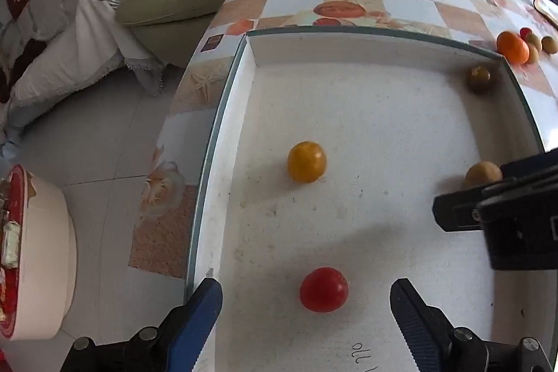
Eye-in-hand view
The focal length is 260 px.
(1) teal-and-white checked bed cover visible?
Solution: no
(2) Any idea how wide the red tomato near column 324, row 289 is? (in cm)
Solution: about 2.3 cm
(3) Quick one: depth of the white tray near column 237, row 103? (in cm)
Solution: about 15.5 cm
